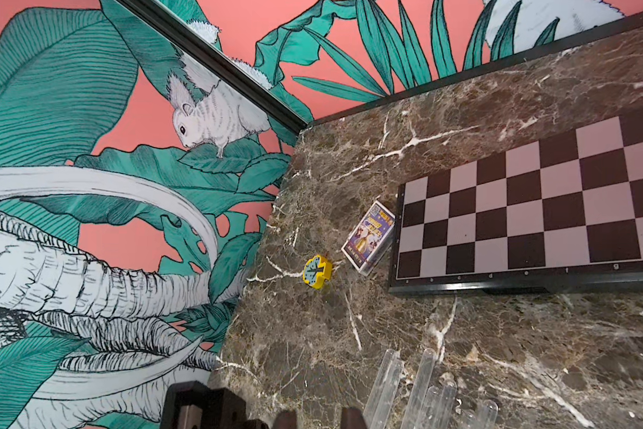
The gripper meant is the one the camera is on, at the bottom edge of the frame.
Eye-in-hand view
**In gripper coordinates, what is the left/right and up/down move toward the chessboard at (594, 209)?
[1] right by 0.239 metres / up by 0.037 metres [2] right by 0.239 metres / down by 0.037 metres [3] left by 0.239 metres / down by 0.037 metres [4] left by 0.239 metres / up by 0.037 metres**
2

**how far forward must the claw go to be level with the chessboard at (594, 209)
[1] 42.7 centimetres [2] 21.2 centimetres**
2

